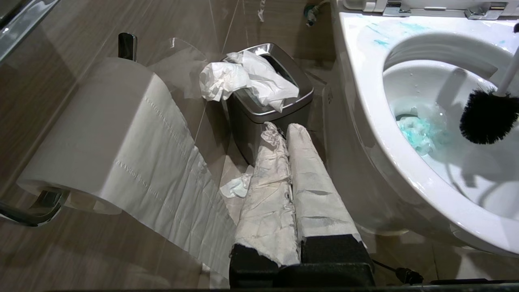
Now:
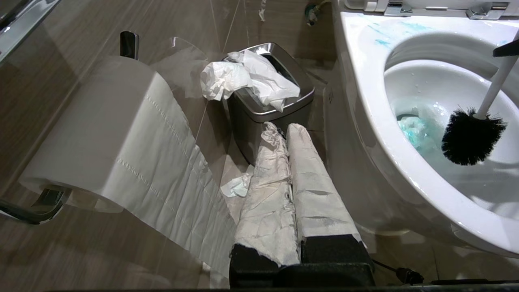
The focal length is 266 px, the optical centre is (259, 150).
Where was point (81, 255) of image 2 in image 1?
[80, 256]
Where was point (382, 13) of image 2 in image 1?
[381, 14]
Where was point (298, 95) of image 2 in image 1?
[297, 95]
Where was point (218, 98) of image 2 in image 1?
[217, 98]
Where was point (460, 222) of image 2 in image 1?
[459, 223]
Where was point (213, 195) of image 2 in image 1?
[213, 196]
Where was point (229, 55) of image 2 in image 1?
[228, 55]
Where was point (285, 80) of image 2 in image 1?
[284, 80]
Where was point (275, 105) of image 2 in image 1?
[274, 106]
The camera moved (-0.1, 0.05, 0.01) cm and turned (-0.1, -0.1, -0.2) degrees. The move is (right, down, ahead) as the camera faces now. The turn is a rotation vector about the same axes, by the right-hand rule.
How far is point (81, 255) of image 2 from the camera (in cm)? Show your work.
Same point in image 1: (80, 256)
Lens distortion: small
With the camera's turn undone = (80, 256) rotated by (0.1, 0.1, 0.2) degrees = (80, 255)
Disparity in x = 80 − 81 = -1 px, too small to triangulate
Depth by eye ≈ 26.6 cm
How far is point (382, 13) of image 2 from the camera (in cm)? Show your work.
Same point in image 1: (381, 14)
Lens distortion: small
With the camera's turn undone = (381, 14) rotated by (0.1, 0.1, 0.2) degrees = (382, 14)
Disparity in y = 14 − 13 = 1 px, too small to triangulate
Depth by eye ≈ 56.5 cm
